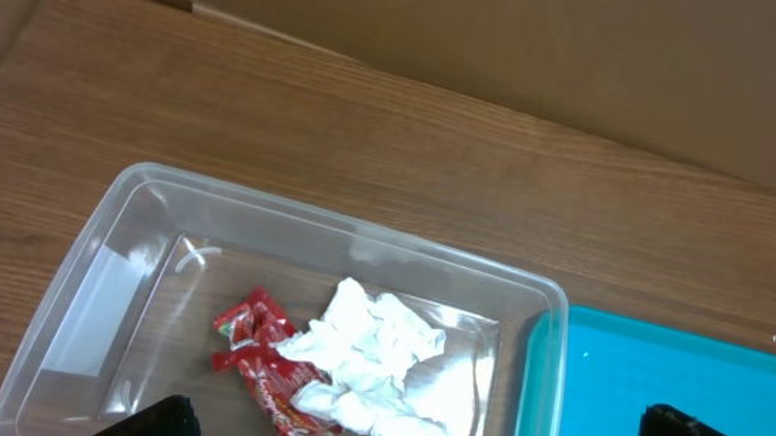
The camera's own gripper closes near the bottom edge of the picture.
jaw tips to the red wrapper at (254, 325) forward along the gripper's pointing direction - 8.7in
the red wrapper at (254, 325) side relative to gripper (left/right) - left
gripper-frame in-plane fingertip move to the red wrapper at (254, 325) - 4.9in to the left, then 5.1in down
